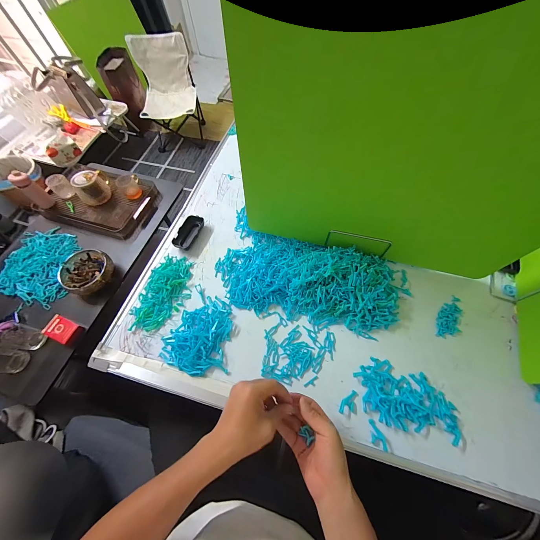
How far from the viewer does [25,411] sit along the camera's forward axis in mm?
612

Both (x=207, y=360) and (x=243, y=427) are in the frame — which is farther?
(x=207, y=360)

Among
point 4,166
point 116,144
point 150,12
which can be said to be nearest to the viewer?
point 4,166

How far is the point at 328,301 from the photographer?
0.54 m

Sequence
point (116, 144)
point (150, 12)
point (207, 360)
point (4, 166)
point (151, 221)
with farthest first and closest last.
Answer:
point (150, 12), point (116, 144), point (4, 166), point (151, 221), point (207, 360)

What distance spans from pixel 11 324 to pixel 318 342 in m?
0.82

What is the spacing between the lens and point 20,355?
65.2 cm

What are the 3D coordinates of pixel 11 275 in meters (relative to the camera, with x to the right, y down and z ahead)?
(-0.816, 0.017, 0.741)

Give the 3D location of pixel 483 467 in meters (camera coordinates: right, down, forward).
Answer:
(0.377, 0.350, 0.414)

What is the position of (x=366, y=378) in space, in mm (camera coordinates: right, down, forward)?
(195, 220, 475)

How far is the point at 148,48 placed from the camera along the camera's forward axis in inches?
53.31

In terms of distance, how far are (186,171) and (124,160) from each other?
450mm

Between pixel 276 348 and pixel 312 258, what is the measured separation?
218 mm

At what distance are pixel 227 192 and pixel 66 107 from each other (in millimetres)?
1405

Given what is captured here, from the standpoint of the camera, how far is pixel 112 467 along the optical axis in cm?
54.8

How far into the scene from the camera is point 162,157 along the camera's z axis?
1617 millimetres

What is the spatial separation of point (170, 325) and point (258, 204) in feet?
1.17

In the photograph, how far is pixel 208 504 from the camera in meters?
0.42

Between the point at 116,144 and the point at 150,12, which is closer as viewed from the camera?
the point at 116,144

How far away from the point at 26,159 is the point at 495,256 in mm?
1944

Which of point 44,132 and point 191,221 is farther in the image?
point 44,132

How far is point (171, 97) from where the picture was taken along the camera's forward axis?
1540 mm

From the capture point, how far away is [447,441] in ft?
1.40
